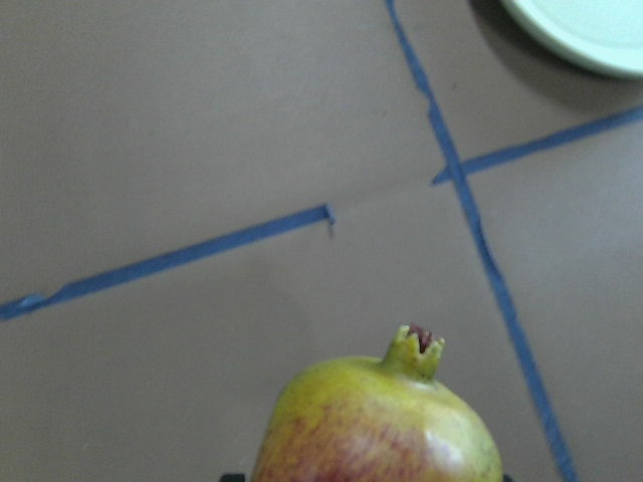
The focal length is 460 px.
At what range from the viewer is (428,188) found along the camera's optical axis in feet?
1.020

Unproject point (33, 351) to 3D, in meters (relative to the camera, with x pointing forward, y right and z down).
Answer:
(0.272, -0.170, 0.066)

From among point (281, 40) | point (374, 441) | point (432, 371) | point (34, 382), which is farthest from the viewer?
point (281, 40)

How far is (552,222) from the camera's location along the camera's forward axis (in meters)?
0.313

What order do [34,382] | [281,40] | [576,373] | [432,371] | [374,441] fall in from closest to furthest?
[374,441] → [432,371] → [34,382] → [576,373] → [281,40]

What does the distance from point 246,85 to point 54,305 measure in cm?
18.5

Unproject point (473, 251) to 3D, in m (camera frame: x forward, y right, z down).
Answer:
(0.305, 0.099, 0.008)

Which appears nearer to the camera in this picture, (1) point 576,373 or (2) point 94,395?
(2) point 94,395

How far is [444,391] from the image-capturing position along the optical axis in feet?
0.462

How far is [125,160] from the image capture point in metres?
0.300

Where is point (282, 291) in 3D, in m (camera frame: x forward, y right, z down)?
(0.291, -0.025, 0.033)

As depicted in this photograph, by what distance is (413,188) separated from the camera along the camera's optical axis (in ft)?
1.018

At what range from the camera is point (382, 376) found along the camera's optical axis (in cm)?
13.9

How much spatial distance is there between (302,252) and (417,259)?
0.244ft

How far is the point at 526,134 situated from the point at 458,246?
9.7cm

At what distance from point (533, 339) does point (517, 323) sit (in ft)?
0.046

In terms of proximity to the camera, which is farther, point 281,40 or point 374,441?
point 281,40

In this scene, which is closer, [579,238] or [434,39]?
[579,238]

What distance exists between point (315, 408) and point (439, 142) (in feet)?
0.767

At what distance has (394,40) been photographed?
33.1 cm

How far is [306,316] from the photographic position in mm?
289

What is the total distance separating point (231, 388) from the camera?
0.277 m

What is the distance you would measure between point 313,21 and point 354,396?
0.282 metres
